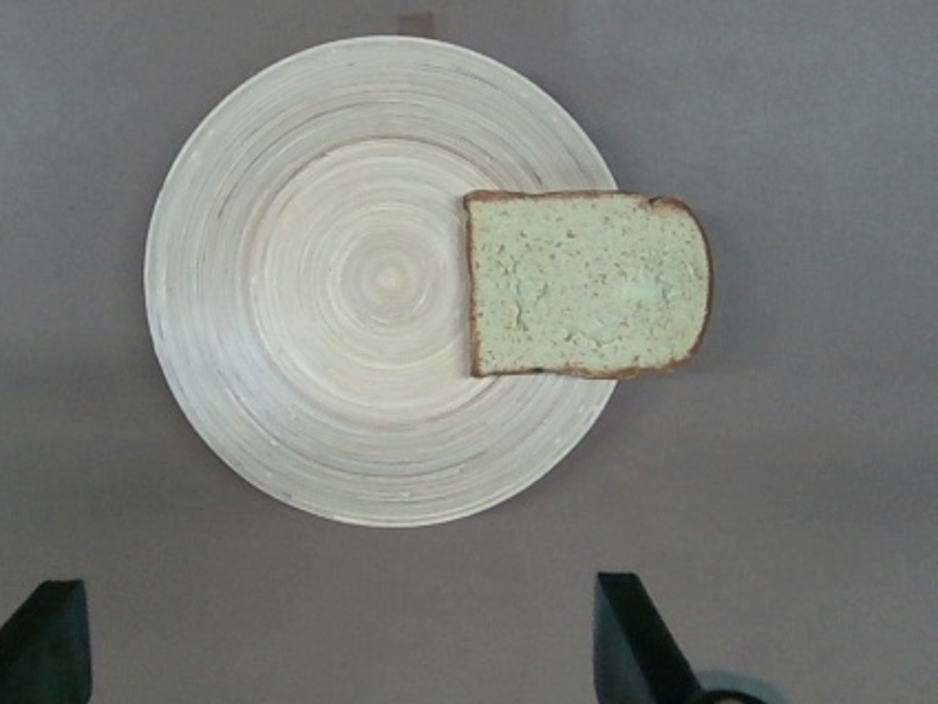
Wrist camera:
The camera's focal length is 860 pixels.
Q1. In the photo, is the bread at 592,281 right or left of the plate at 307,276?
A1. right

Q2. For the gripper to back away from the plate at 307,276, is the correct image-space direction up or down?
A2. down

